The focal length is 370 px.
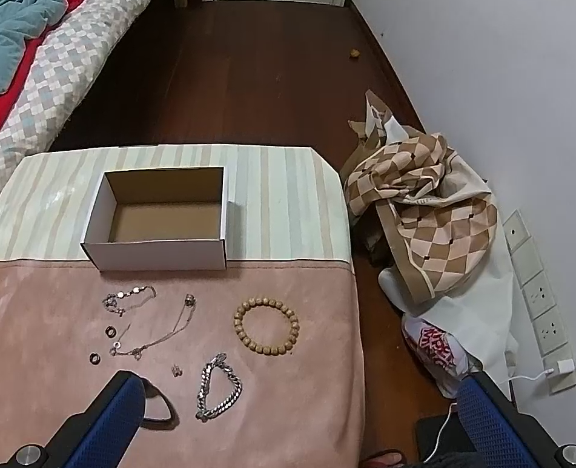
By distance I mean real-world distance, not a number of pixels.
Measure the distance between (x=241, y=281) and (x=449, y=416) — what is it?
0.646m

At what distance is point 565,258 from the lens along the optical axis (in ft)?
2.056

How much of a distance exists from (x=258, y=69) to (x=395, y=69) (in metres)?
0.618

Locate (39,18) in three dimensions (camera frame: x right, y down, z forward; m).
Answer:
(-0.684, -0.611, 0.728)

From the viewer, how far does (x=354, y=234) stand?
3.438 feet

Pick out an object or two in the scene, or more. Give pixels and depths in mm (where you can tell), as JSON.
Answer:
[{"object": "pink cloth", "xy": [19, 377], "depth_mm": 358}, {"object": "wall sockets", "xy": [541, 298], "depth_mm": 693}, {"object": "black wristband", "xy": [159, 411], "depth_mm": 365}, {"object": "wooden bead bracelet", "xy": [266, 326]}, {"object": "silver chain bracelet", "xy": [218, 393]}]

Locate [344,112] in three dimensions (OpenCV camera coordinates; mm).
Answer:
(224, -489, 1434)

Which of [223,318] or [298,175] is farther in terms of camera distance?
[298,175]

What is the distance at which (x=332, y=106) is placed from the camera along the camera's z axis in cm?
145.3

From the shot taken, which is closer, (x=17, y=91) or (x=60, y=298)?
(x=60, y=298)

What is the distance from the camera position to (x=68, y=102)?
710 millimetres

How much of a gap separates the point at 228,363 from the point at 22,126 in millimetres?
636

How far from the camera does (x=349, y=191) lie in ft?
3.034

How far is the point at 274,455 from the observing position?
349 millimetres

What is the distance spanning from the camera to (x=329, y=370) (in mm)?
413

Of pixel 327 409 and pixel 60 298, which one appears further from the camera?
pixel 60 298

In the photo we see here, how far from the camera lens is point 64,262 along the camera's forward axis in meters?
0.460

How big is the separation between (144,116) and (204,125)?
254 mm
